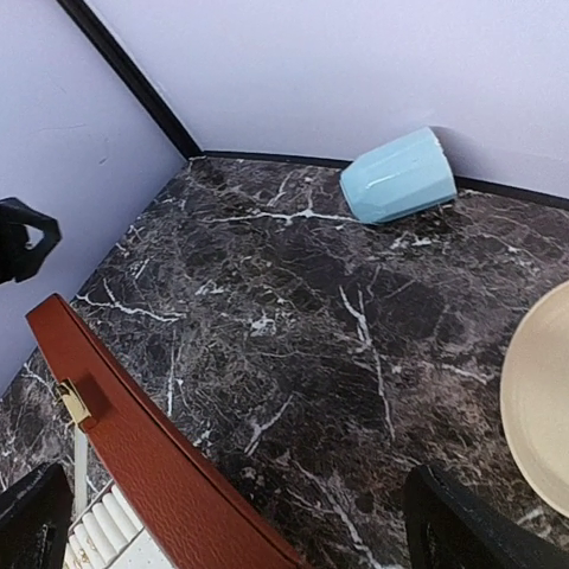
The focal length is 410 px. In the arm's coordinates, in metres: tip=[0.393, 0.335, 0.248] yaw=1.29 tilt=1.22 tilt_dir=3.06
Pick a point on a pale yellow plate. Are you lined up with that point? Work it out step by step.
Pale yellow plate: pixel (563, 370)
Going straight down, the gripper lands at: (389, 538)
Error right in the image ≈ 0.165 m
Error up in the image ≈ 0.087 m
Image right, in the arm's axes = (cos(yaw), sin(yaw)) = (cos(1.29), sin(1.29)) = (0.277, 0.961)
Image up, in the arm's axes = (-sin(yaw), cos(yaw)) = (-0.961, 0.277)
Move = error right × image right + error up × image up = 0.165 × (0.277, 0.961) + 0.087 × (-0.961, 0.277) = (-0.038, 0.183) m
Goal = tip + move = (0.393, 0.335) + (-0.038, 0.183) = (0.355, 0.518) m
Length of the move = √((-0.038)² + 0.183²) = 0.187 m
Lined up (within 0.02 m)? 0.187 ≥ 0.02, so no
